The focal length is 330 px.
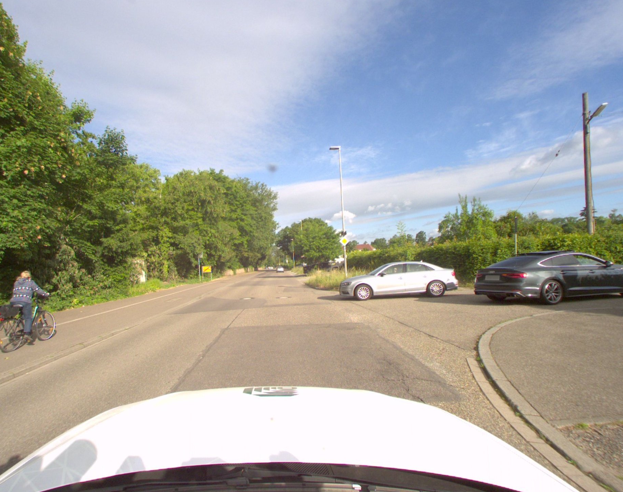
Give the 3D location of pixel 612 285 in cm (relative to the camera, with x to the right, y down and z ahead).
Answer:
(806, 111, 1026)

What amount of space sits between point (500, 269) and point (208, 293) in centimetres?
1551

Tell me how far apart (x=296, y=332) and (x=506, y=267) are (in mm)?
6260

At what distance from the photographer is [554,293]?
954 centimetres

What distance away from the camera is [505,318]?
302 inches

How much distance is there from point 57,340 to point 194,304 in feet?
24.1

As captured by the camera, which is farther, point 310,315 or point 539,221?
point 539,221

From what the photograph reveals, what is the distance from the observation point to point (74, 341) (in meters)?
6.94

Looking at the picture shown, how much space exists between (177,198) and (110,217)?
1829cm

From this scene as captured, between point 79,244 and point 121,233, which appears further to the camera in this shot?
point 121,233

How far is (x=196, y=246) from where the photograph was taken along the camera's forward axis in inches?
1219

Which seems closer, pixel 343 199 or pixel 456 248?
pixel 456 248

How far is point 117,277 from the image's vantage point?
17.5 metres

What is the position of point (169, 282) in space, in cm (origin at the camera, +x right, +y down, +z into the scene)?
(-1236, 312, 2701)

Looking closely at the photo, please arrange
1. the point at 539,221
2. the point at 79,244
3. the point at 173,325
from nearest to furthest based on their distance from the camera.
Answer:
the point at 173,325 < the point at 79,244 < the point at 539,221

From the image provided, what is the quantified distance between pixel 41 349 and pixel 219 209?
32.9 m

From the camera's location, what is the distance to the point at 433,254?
20.6m

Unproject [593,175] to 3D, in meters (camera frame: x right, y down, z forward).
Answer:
(12.09, -3.00, 16.57)

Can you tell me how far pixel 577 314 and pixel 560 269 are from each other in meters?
2.37

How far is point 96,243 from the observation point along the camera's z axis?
56.5ft

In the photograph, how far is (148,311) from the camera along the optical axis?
11939 millimetres

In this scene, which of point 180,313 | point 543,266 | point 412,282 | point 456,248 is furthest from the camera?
point 456,248

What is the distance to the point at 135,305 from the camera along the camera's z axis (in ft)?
44.7
